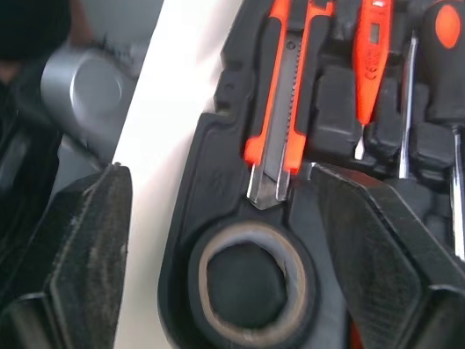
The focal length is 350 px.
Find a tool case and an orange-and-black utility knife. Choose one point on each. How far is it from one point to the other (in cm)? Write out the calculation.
Tool case: pixel (232, 252), depth ≈ 15.2 cm
Orange-and-black utility knife: pixel (296, 30), depth ≈ 20.0 cm
Offset in the image plane ≈ 12.1 cm
Depth offset = 20.0 - 15.2 = 4.8 cm
Total distance = sqrt(offset in the image plane^2 + depth offset^2) = sqrt(12.1^2 + 4.8^2) = 13.0 cm
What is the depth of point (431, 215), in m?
0.152
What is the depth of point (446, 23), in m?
0.190
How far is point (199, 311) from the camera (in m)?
0.137
